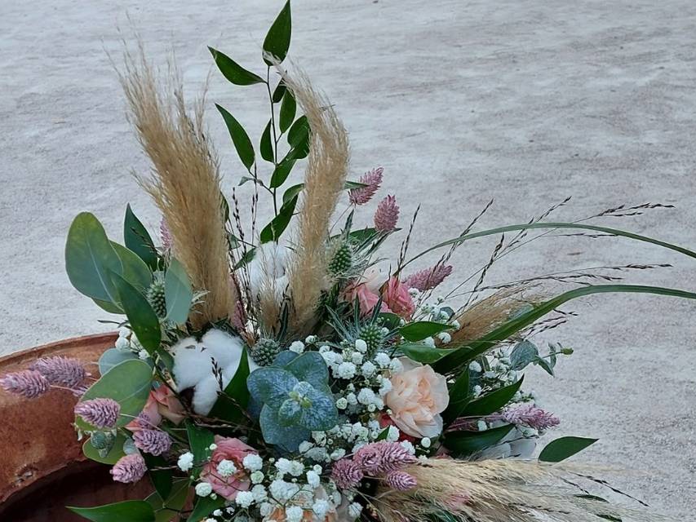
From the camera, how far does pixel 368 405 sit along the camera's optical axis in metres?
0.63

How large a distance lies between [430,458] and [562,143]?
99.9 inches

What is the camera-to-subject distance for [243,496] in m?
0.57

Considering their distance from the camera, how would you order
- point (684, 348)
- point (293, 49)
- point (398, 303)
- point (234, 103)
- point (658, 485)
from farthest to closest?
point (293, 49) > point (234, 103) > point (684, 348) > point (658, 485) > point (398, 303)

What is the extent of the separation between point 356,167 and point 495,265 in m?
0.73

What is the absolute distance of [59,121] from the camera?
3331mm

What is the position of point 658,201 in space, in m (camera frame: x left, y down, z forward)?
(-0.90, -0.17, 2.46)

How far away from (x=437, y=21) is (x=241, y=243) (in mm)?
4145

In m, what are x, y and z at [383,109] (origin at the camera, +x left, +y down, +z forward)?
(-0.14, -0.59, 3.33)

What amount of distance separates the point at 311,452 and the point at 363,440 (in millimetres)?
43

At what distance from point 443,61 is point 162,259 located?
3379 mm

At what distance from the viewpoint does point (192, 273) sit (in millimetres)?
599

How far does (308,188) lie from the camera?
0.60 m

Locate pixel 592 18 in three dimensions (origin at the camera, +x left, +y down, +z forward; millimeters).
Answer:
(-1331, -1320, 4600)

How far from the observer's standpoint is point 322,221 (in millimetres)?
602

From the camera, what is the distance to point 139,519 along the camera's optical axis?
0.62 meters

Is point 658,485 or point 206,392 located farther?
point 658,485

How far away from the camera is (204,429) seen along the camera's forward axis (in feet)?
2.03

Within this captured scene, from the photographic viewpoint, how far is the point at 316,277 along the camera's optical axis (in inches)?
24.5

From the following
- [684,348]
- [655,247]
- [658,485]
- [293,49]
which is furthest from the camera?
[293,49]

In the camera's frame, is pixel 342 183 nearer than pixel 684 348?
Yes

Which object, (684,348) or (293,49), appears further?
(293,49)

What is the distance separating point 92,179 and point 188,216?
2.39m
